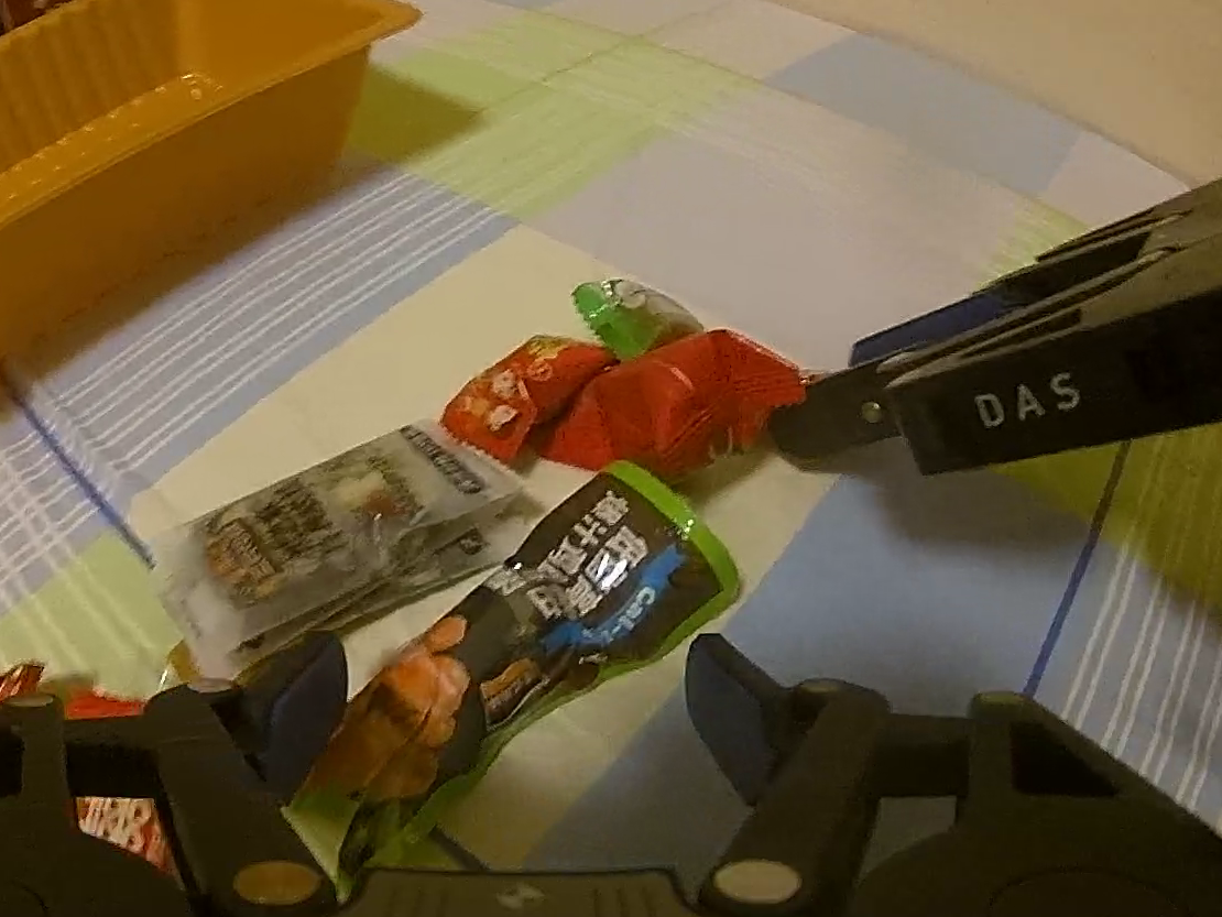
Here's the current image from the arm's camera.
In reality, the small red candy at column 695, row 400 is 3 cm wide.
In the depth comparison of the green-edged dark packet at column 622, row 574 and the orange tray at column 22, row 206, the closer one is the green-edged dark packet.
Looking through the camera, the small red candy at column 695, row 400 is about 18 cm away.
